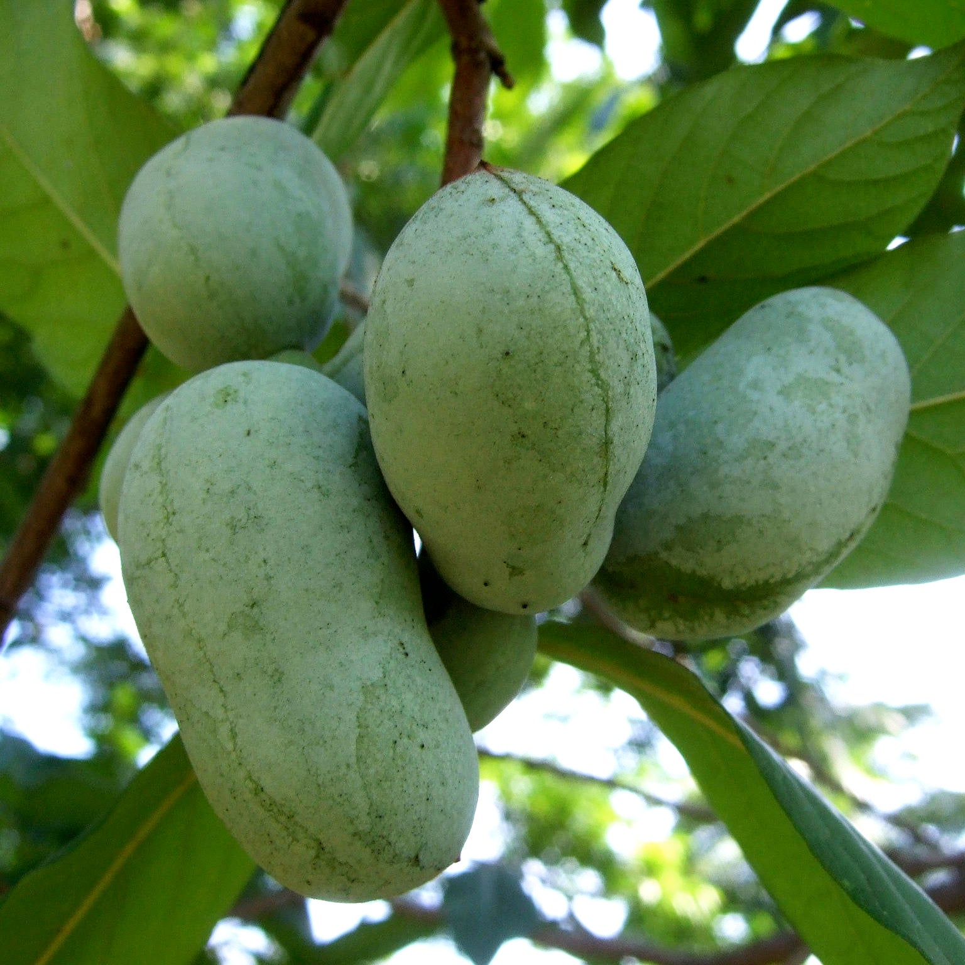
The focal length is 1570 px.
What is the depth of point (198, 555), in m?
0.297
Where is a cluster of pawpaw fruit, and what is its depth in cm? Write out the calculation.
Location: (449, 459)
Edges: (124, 575), (894, 349)
Size in the image = √((894 - 124)² + (575 - 349)²) = 802 px
True size ≈ 15.6 cm
Distance from the camera = focal length × true size / size in the image = 1570 × 15.6 / 802 = 30.5 cm
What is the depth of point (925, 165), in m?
0.406
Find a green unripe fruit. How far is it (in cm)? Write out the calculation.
Location: (293, 632)
Edges: (208, 374), (386, 894)
Size in the image = √((386 - 208)² + (894 - 374)²) = 550 px
True size ≈ 10.5 cm
Distance from the camera = focal length × true size / size in the image = 1570 × 10.5 / 550 = 30.0 cm
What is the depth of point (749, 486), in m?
0.334
